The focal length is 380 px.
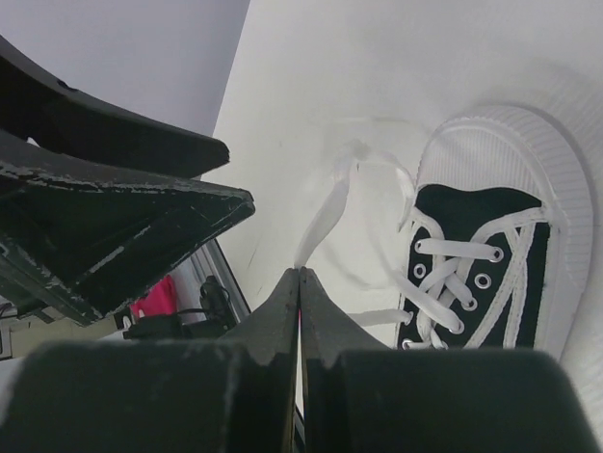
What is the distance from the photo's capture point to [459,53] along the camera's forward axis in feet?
0.837

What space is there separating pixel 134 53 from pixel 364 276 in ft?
1.498

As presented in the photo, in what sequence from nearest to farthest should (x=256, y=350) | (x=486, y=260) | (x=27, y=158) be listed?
(x=256, y=350) → (x=27, y=158) → (x=486, y=260)

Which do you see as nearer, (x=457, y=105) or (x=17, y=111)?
(x=17, y=111)

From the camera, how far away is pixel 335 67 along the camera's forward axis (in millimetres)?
357

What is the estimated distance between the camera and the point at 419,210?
0.775ft

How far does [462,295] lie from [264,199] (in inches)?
12.16

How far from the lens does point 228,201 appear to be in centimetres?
16.2

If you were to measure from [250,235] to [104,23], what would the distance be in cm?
33.6

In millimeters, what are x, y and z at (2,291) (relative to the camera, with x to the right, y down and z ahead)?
(-112, 24, 139)

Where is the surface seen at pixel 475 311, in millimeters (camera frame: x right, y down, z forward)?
(94, 46, 200)

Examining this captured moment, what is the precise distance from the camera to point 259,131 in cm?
47.4

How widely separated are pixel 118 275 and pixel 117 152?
0.064 m

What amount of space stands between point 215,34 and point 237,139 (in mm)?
177

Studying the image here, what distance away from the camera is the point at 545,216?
186 mm

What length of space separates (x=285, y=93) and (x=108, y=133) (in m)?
0.281

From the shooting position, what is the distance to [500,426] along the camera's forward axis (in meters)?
0.029

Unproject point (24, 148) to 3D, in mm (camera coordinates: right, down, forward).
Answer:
(-88, -25, 120)

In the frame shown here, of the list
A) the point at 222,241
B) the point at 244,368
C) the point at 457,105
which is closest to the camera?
the point at 244,368

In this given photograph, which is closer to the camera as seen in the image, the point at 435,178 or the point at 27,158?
the point at 27,158

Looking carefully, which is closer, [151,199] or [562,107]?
[151,199]

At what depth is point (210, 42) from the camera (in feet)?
1.872

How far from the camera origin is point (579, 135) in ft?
0.662
